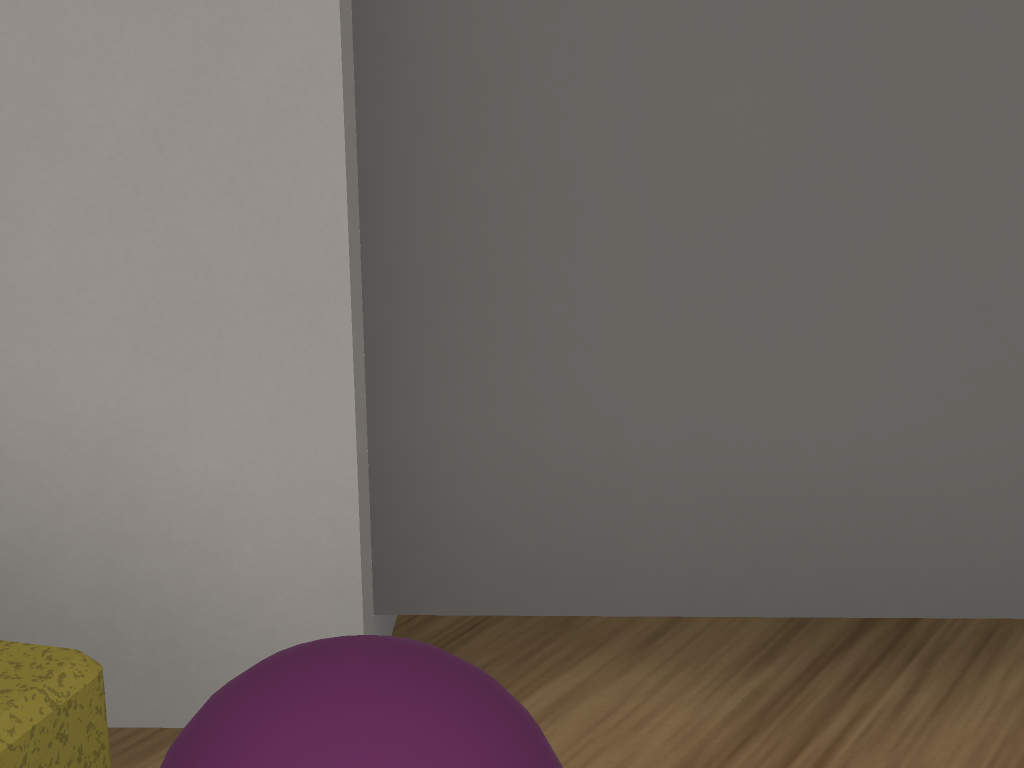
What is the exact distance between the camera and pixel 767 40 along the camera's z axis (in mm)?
187

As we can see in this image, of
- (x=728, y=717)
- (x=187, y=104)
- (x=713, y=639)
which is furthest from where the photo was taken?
(x=713, y=639)

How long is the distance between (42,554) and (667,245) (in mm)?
94

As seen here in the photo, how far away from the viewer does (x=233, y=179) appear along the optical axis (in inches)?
6.99

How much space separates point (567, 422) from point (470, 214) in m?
0.032

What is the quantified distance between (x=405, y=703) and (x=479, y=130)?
94 mm

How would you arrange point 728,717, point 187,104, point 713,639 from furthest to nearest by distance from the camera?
point 713,639 > point 728,717 > point 187,104

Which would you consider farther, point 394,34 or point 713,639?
point 713,639

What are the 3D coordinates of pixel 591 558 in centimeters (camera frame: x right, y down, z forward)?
(1.1, 2.5, 20.6)

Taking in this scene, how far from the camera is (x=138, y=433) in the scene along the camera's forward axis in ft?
0.611

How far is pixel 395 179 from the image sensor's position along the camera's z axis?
0.193 meters

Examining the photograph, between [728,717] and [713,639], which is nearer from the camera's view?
[728,717]

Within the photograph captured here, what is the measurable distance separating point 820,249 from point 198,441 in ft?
0.285

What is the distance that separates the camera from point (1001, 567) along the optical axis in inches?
8.01

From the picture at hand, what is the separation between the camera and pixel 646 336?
19.7 centimetres

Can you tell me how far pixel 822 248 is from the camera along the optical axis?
0.193 meters

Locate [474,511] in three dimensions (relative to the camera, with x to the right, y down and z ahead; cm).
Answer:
(-0.5, 1.8, 20.4)

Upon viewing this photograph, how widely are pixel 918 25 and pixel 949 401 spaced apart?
2.01 inches

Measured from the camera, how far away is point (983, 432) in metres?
0.199

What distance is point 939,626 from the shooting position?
0.227 meters

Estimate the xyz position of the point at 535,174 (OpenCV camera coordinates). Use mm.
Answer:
(3, -28, 192)

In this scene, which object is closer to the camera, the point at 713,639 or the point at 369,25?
the point at 369,25

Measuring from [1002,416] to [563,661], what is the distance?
73 mm
